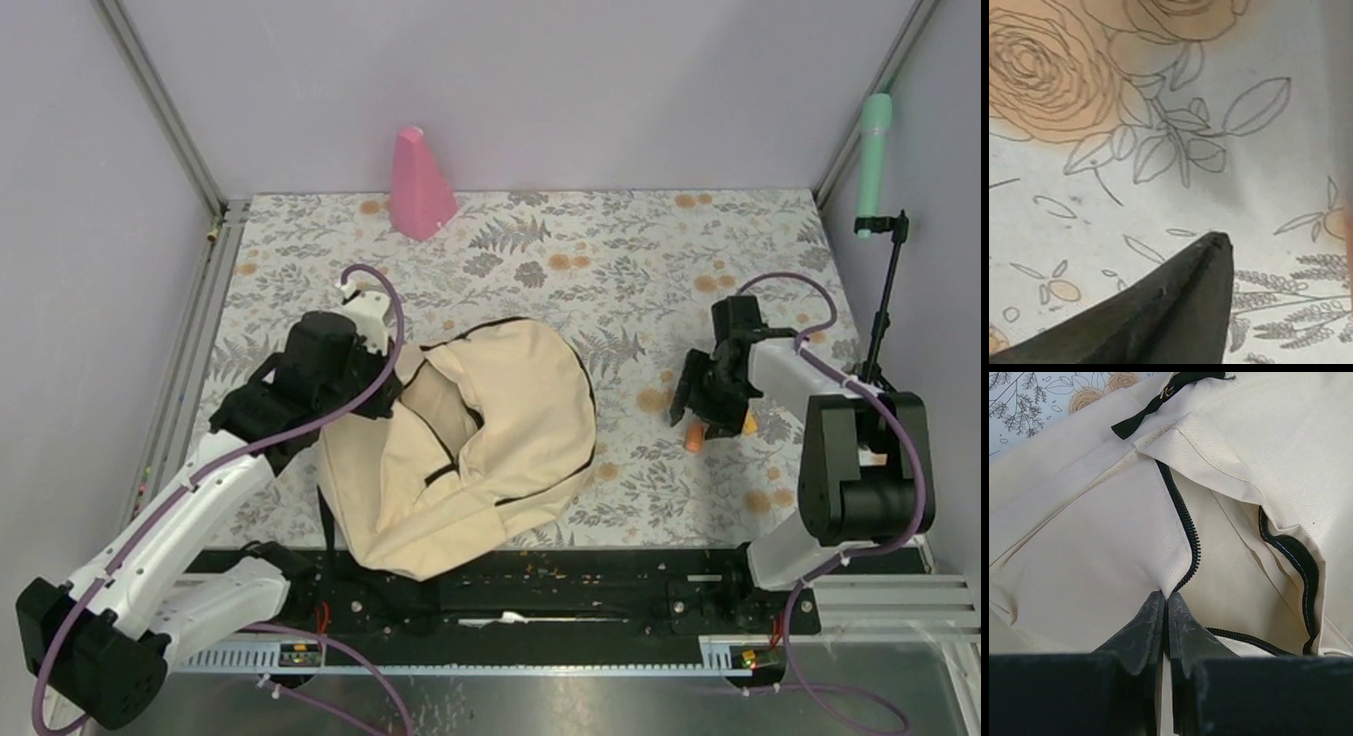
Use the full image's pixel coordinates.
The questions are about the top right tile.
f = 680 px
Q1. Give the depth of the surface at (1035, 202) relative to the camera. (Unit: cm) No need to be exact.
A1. 18

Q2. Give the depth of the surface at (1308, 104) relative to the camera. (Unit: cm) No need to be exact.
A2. 14

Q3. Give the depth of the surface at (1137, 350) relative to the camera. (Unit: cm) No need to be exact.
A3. 9

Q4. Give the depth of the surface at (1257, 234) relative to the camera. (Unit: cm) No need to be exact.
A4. 17

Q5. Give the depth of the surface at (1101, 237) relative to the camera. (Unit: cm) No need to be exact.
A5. 19

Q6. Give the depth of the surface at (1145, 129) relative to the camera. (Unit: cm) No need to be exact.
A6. 16

